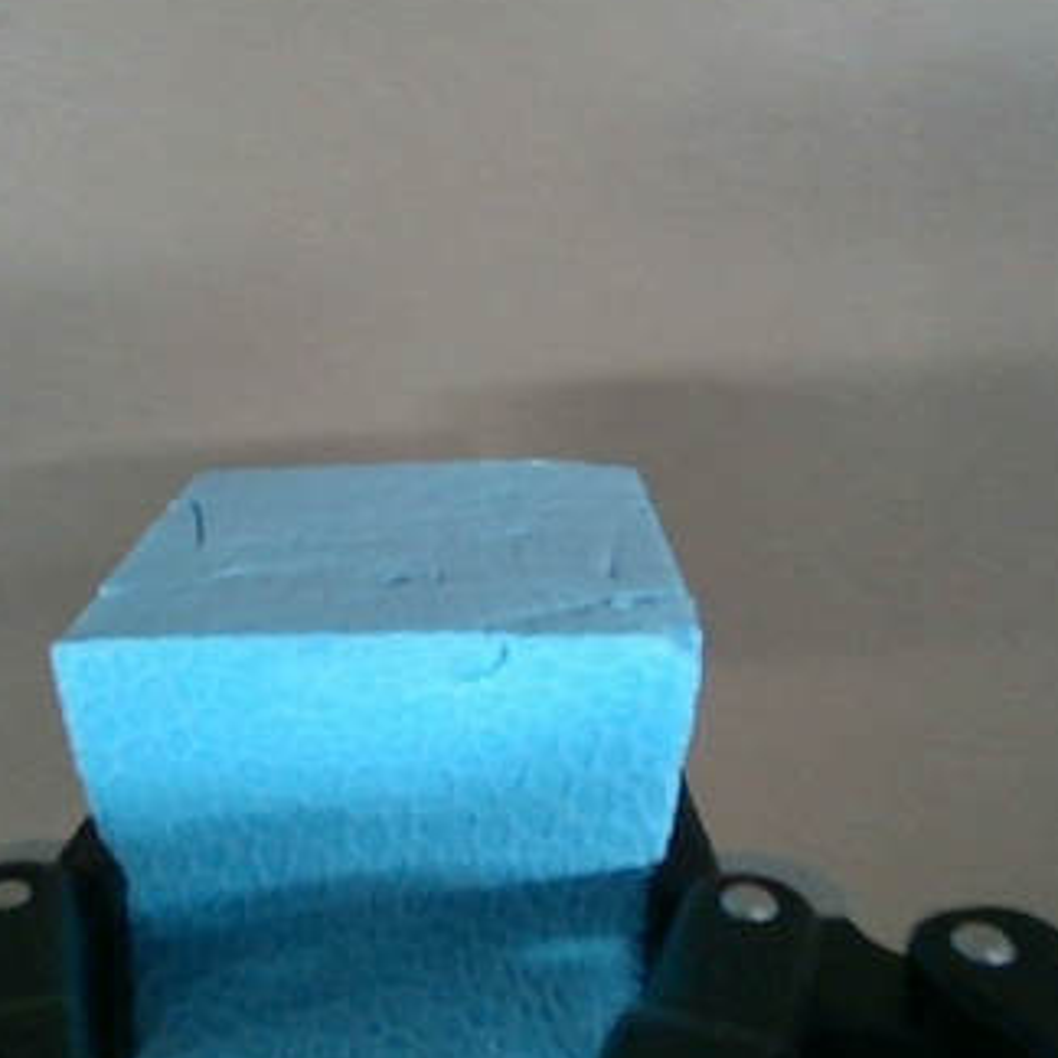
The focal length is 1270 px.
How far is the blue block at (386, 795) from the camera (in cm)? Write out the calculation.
Actual span ≈ 5.6 cm
Opposite edges: (89, 795), (674, 795)
Apparent span = 674 - 89 = 585 px
Depth = focal length * actual span / apparent span = 1270 * 5.6 / 585 = 12.2 cm
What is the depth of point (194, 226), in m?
0.232
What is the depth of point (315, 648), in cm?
11.8
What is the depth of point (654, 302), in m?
0.234
